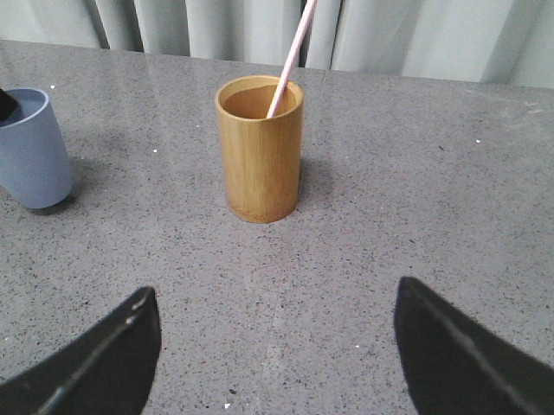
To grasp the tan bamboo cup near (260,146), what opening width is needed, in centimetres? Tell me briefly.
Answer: Width-wise, the tan bamboo cup near (260,146) comes in at 7.3 centimetres.
